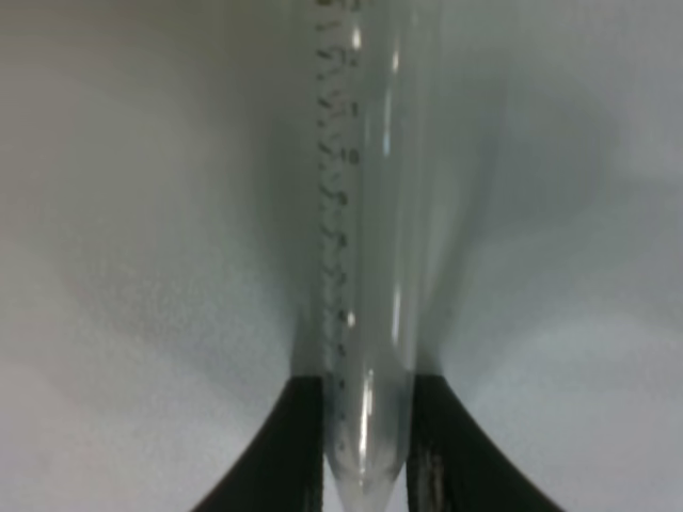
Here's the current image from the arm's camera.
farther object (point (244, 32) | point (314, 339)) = Point (314, 339)
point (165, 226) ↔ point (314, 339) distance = 3.2 centimetres
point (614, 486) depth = 12.3 centimetres
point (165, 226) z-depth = 10.3 centimetres
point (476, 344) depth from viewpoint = 11.1 centimetres
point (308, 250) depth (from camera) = 10.7 centimetres
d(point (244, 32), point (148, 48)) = 1.4 centimetres
